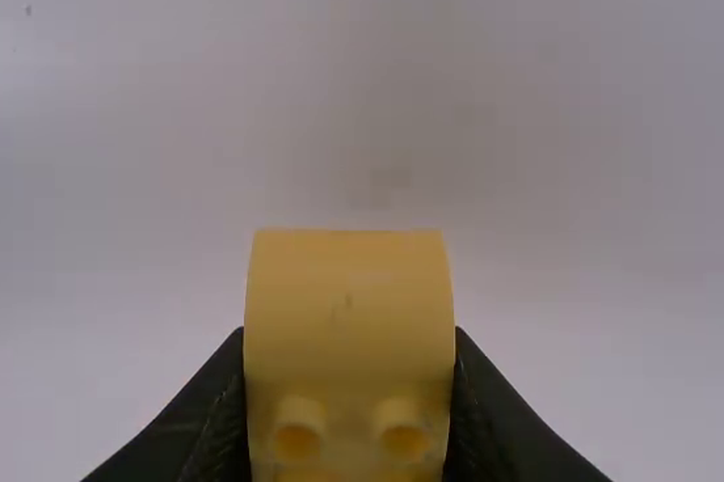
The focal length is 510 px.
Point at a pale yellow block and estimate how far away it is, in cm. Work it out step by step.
Pixel: (349, 328)
Edges: (244, 356), (454, 356)
Apparent span = 454 - 244 = 210 px
Actual span: about 3.2 cm
Depth = focal length * actual span / apparent span = 510 * 3.2 / 210 = 7.8 cm
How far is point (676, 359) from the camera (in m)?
0.15
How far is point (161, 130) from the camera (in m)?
0.15
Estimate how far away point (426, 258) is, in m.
0.09
